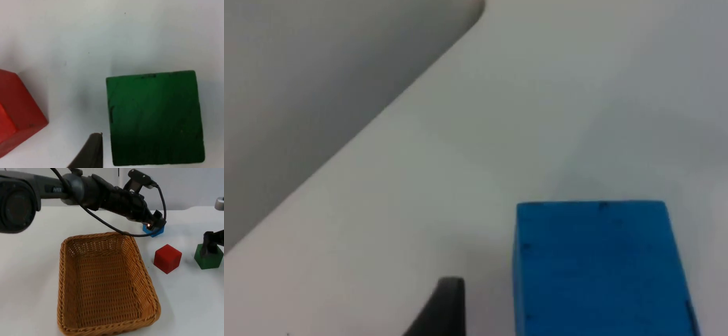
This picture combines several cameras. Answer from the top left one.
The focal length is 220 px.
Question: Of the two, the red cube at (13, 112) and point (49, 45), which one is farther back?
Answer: The more distant is point (49, 45).

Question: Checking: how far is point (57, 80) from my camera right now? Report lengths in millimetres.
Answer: It's 180 mm away.

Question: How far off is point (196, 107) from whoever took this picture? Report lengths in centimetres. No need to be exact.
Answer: It's about 12 cm away.

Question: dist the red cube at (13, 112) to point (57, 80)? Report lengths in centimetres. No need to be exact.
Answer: It comes to 5 cm.

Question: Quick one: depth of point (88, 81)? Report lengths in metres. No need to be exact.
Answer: About 0.18 m.

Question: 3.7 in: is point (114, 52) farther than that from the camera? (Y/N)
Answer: Y

